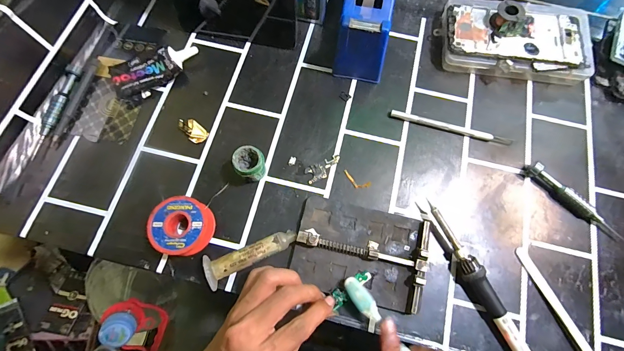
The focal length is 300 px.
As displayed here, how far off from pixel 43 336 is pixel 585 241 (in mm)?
1220

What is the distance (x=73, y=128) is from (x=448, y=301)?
1.428 ft

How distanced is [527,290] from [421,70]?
0.27 m

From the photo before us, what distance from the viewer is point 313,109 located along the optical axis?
0.35 m

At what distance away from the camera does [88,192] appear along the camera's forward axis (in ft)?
1.07

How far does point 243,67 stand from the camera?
36.9cm

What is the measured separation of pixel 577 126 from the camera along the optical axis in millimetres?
342

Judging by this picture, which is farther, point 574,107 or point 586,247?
point 574,107

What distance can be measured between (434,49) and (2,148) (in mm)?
492

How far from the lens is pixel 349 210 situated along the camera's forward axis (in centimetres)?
31.2

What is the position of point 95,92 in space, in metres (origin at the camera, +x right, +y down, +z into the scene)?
(-0.249, -0.096, 0.355)

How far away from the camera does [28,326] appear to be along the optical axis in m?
0.84

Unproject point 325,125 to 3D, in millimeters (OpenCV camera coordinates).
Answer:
(16, -58, 348)

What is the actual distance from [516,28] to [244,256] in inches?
15.28

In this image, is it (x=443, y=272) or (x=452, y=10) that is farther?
(x=452, y=10)

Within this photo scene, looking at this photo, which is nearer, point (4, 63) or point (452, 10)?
point (4, 63)

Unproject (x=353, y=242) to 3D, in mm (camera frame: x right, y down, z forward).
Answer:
(42, 66, 301)

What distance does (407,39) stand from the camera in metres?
0.38

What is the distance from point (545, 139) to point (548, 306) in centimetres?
18.2

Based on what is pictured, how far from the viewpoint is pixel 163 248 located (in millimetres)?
281

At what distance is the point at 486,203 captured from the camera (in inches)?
12.58
